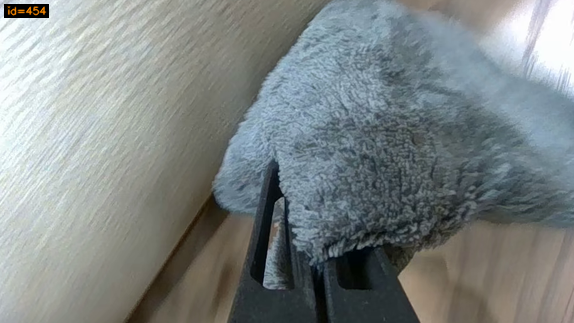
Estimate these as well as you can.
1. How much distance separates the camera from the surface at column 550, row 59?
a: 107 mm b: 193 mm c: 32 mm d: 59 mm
b
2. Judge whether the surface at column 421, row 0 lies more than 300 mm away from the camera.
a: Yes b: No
b
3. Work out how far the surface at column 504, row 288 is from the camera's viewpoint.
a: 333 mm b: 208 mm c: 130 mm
b
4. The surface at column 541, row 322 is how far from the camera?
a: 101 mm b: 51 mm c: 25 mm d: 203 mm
d
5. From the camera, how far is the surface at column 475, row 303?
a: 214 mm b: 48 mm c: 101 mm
a
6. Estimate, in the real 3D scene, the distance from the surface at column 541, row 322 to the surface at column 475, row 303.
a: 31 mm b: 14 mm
a
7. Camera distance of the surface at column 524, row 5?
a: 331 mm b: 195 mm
b
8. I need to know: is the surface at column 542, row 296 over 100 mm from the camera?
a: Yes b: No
a
